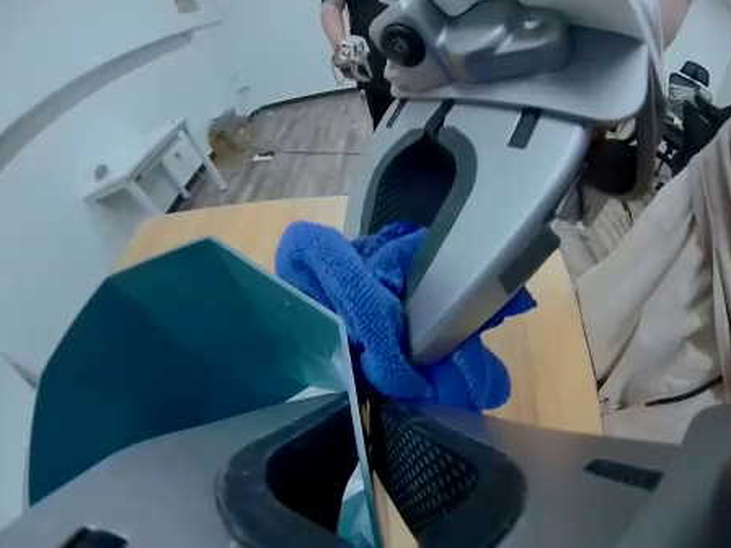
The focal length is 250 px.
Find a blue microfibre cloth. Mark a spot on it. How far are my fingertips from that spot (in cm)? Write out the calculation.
Where the fingertips would meet: pixel (380, 386), depth ≈ 11.0 cm
Blue microfibre cloth: pixel (354, 278), depth ≈ 8.8 cm
Forward = object depth - fingertip depth = 8.8 - 11.0 = -2.2 cm
Right of the fingertips ≈ -1.1 cm
Down from the fingertips ≈ -5.2 cm
Total distance = √(forward² + right² + down²) = √((-2.2)² + (-1.1)² + (-5.2)²) = 5.8 cm
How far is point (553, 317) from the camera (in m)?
0.356
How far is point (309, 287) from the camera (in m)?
0.105
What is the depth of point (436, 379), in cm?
10.3
